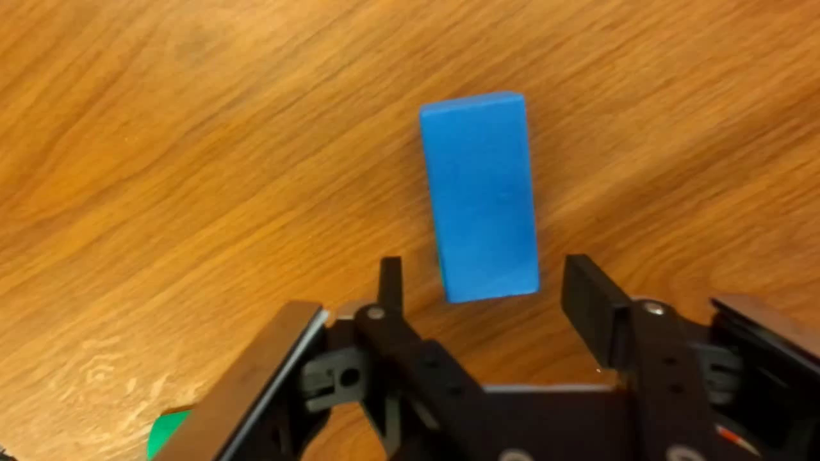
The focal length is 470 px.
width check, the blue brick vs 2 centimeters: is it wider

Yes.

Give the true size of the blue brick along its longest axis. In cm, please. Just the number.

7

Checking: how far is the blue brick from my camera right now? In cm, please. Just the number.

15

